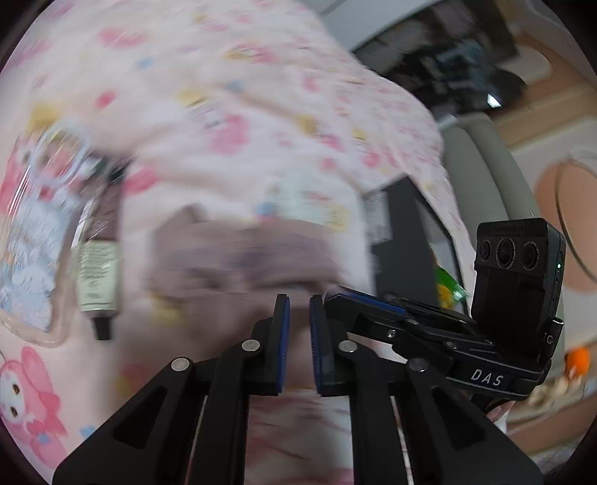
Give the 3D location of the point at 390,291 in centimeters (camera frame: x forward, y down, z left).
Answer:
(29.3, 6.6, -13.0)

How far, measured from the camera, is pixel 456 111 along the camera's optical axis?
1.526m

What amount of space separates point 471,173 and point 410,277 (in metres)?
1.133

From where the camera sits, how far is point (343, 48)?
72.7 centimetres

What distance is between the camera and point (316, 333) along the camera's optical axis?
0.088 meters

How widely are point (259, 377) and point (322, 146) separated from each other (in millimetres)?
352

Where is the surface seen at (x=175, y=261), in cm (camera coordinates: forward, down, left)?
(14.9, 1.3, 8.7)

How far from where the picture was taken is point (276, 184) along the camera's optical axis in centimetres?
25.5

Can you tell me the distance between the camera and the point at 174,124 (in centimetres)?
17.4

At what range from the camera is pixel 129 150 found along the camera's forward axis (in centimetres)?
14.1

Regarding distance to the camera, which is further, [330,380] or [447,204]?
[447,204]

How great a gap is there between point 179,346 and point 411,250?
29.6cm

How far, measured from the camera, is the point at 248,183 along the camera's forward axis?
8.96 inches

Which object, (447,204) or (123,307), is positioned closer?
(123,307)

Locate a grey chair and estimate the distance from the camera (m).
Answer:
[481, 179], 0.907 m

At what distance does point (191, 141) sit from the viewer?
186 mm

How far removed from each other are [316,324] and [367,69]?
124.3 centimetres
